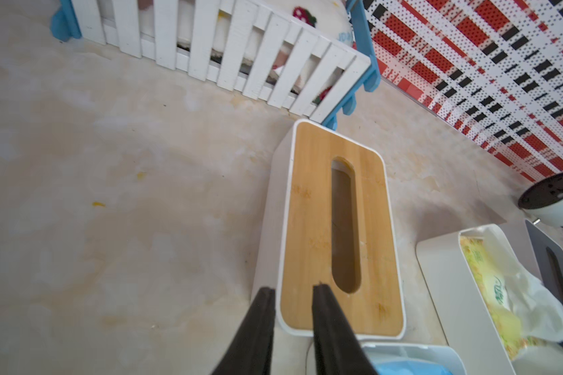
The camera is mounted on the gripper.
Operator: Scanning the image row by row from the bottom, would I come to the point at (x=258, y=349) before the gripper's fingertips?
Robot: Yes
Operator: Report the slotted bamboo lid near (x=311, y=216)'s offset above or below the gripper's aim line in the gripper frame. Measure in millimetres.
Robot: Down: 30 mm
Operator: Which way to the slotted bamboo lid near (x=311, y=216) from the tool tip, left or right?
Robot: Right
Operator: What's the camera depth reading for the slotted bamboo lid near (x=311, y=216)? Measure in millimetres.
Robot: 190 mm
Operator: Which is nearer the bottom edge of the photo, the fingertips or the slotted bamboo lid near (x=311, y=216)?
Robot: The fingertips
